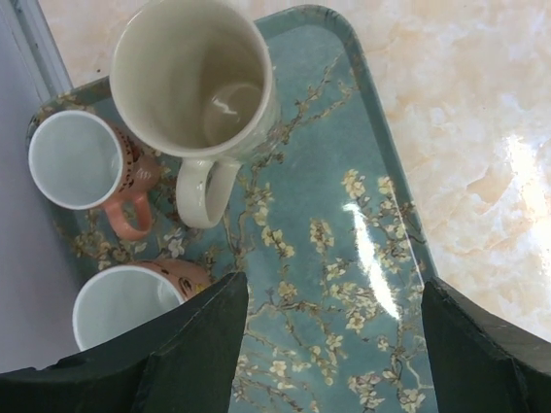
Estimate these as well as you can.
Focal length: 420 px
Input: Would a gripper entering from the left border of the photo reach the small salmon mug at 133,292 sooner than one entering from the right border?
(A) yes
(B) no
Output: A
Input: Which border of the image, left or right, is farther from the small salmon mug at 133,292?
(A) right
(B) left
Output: A
